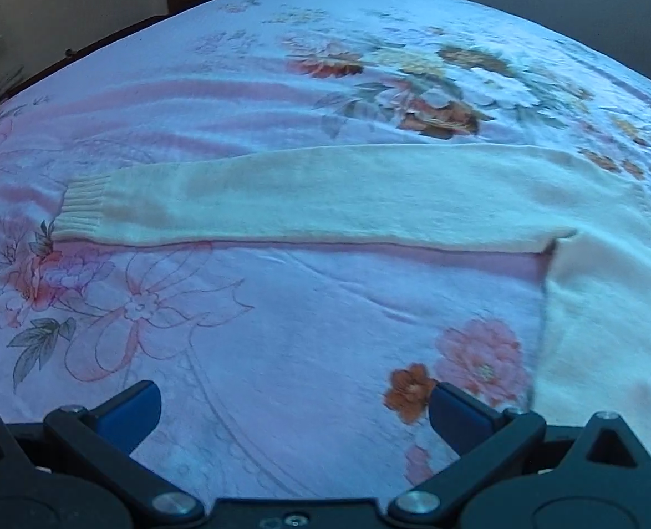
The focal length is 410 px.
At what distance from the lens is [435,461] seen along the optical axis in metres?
0.186

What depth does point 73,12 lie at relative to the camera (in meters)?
1.643

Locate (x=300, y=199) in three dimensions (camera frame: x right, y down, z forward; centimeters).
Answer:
(-1.9, -4.9, 31.3)

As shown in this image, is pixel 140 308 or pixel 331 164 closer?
pixel 140 308

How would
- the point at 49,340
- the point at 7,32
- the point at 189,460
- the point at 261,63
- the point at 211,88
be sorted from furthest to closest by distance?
the point at 7,32
the point at 261,63
the point at 211,88
the point at 49,340
the point at 189,460

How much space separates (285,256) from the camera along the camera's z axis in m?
0.274

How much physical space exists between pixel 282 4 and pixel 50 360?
75.5 cm

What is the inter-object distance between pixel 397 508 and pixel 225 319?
0.193 meters

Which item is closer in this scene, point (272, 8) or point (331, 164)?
point (331, 164)

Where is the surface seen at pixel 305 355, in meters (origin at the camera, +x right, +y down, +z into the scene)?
(-0.011, 0.050, 0.224)

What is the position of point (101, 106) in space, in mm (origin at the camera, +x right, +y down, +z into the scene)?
(-253, -186, 400)

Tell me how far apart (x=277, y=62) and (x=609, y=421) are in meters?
0.515

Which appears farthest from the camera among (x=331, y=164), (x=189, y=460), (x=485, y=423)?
(x=331, y=164)

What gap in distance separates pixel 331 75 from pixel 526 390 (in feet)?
1.332

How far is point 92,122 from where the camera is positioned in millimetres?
378

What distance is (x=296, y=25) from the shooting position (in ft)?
1.970

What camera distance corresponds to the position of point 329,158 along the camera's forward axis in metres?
0.351

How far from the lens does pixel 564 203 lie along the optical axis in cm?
33.8

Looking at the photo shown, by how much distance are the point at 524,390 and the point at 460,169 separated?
0.212 meters

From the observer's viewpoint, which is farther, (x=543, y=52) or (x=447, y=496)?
(x=543, y=52)

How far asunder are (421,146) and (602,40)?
166.7 centimetres

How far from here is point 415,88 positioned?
1.492 feet

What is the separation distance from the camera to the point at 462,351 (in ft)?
0.760
